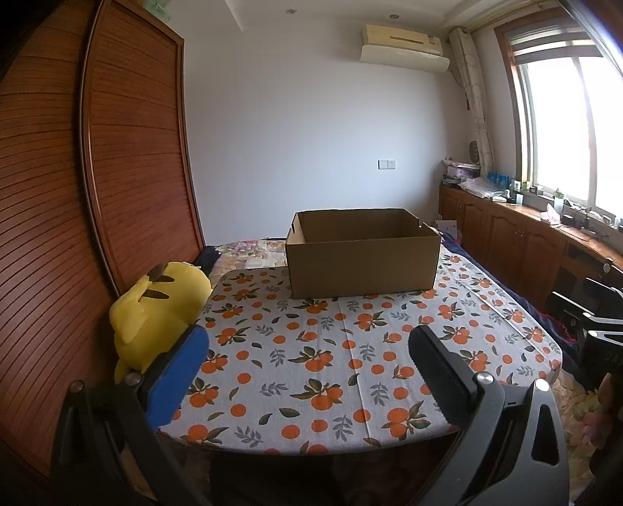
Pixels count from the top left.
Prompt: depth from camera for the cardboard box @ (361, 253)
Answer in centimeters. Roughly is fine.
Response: 43 centimeters

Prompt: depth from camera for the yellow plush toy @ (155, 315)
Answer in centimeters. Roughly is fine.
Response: 54 centimeters

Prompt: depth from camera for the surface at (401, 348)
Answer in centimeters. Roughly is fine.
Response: 34 centimeters

